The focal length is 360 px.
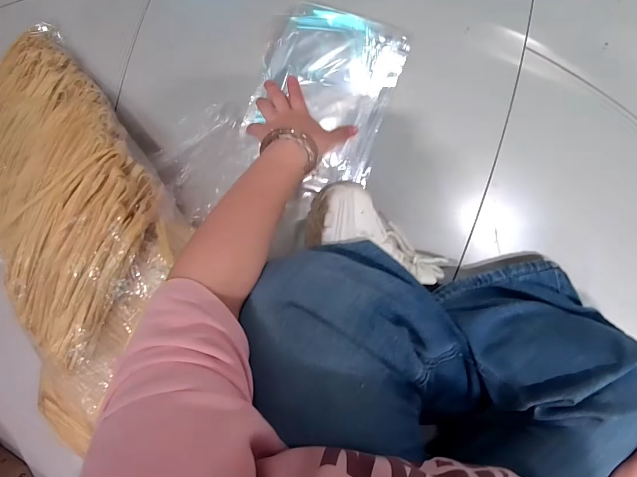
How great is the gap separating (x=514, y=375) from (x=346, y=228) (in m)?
0.270

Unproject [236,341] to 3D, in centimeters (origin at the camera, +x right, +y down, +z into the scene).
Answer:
(-5.9, 7.3, 24.4)

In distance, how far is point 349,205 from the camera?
412 mm

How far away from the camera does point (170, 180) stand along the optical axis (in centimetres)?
47.1

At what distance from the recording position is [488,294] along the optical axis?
441 mm

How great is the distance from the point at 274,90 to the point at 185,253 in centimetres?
28.3

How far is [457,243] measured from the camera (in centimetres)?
49.4

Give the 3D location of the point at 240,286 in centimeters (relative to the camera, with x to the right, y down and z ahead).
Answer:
(-6.4, 3.9, 28.5)

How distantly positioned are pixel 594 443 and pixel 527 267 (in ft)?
0.872

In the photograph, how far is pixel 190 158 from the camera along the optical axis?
0.474 m

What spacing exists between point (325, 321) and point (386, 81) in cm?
34.6

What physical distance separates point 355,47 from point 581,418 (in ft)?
1.775

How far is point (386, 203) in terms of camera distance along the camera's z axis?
0.491m

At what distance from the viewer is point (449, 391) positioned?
0.374m

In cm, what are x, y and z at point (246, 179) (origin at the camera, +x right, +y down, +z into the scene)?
(-7.2, -5.9, 35.0)

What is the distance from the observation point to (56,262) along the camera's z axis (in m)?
0.388

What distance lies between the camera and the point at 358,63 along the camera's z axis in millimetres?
452
